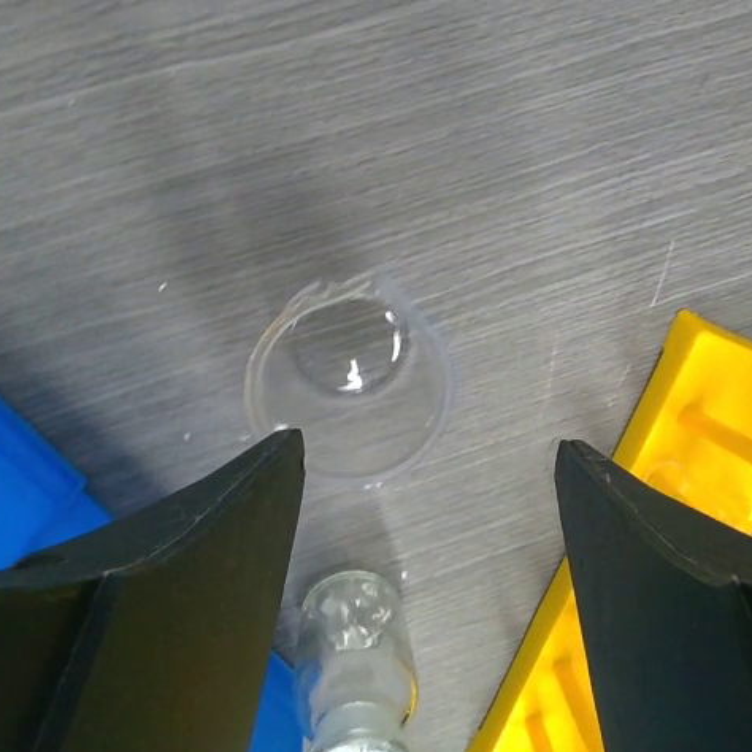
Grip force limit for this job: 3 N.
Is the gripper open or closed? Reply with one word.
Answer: Open
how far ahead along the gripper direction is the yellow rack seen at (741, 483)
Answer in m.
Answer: around 0.055 m
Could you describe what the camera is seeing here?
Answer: A clear, round, cup-like object sits on a grey surface with fine streaks, with a small glass vial lying or standing just below it. Blue plastic-looking objects are at the left and a yellow rack or tray is at the right. Two dark gripper fingers reach in from the bottom corners.
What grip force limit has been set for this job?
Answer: The grip force limit is set to 3 N.
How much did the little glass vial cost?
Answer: The photo doesn't show what the vial cost, so I can't tell.
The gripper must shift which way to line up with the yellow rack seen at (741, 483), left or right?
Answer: right
